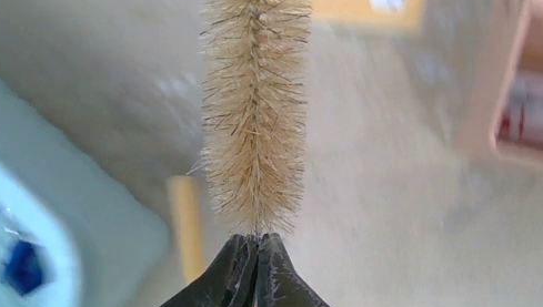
viewer distance to the point at (483, 304) (centimeters): 27.1
the point at (422, 256) observed depth (centimeters): 28.0
shallower of the point at (460, 42) and the point at (49, 17): point at (460, 42)
direct distance the point at (251, 265)–the point at (525, 231) (centimeters): 21.9
the point at (483, 304) distance from the point at (49, 17) (centimeters): 34.0
camera proximity the point at (525, 231) vs the point at (251, 265): point at (251, 265)
